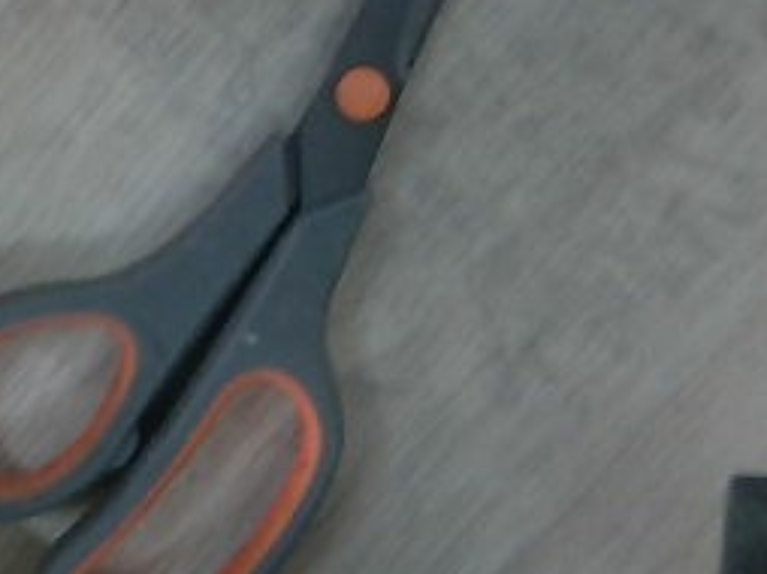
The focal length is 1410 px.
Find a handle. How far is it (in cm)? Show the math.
Pixel: (203, 518)
Opposite edges: (178, 402), (318, 504)
Size in pixels = sqrt((318 - 178)^2 + (504 - 402)^2) = 173 px
Physical size ≈ 3.2 cm
Distance from the camera = focal length * physical size / size in pixels = 1410 * 3.2 / 173 = 26.1 cm
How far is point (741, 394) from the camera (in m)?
0.270
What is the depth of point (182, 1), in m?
0.264
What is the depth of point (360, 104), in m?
0.259
